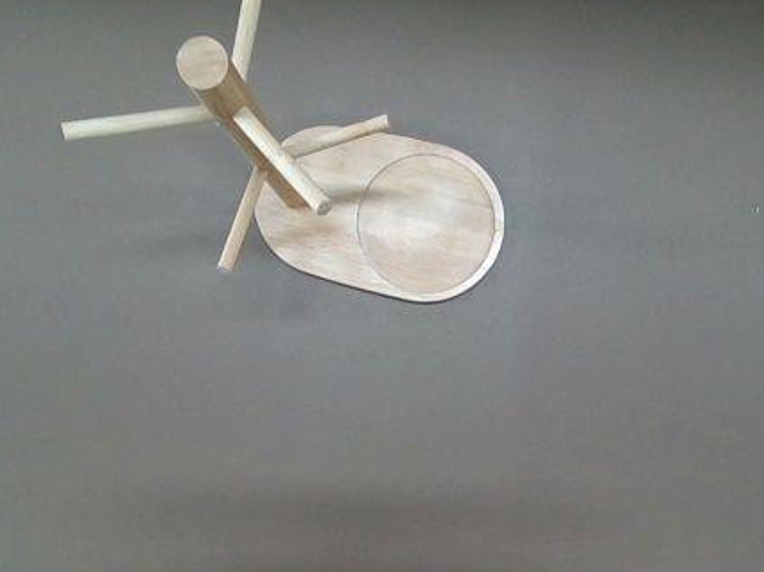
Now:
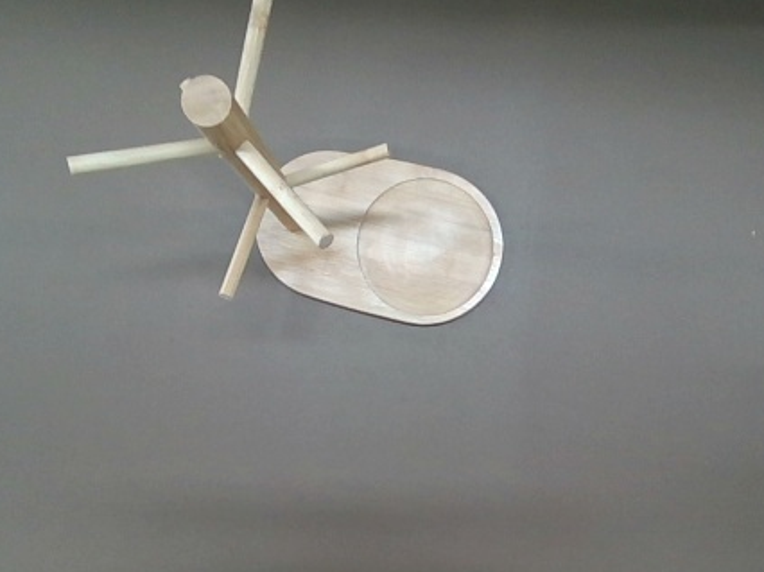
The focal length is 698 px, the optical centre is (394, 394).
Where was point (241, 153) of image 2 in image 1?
[238, 119]
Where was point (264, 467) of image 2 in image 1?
[264, 445]
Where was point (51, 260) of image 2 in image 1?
[48, 237]
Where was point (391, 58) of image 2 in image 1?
[392, 31]
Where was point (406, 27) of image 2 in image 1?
[406, 0]
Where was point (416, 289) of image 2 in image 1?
[417, 266]
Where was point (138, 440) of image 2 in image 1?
[137, 418]
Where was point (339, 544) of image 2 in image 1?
[339, 523]
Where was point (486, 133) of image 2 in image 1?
[488, 108]
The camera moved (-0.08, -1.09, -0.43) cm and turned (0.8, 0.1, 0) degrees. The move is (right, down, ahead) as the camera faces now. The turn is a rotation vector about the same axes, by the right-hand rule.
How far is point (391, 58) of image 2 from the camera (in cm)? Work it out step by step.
Match in image 1: (392, 31)
Lens distortion: small
With the camera's turn undone = (392, 31) rotated by (-0.8, -0.1, 0) degrees = (391, 43)
Parallax in y = 43 - 58 = -15 px
Pixels from centre = 43 - 394 = -351 px
Depth = (focal length × move down - pixels from centre × move ahead) / parallax = (698 × (-1.09) - (-351) × (-0.43)) / (-15) = (-760.82 - 150.93) / (-15) = -911.75 / (-15) = 60.8 cm
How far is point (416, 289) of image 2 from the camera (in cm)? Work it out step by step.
Match in image 1: (417, 266)
Lens distortion: small
With the camera's turn undone = (417, 266) rotated by (-0.8, -0.1, 0) degrees = (416, 276)
Parallax in y = 276 - 289 = -13 px
Pixels from centre = 276 - 394 = -118 px
Depth = (focal length × move down - pixels from centre × move ahead) / parallax = (698 × (-1.09) - (-118) × (-0.43)) / (-13) = (-760.82 - 50.74) / (-13) = -811.56 / (-13) = 62.4 cm
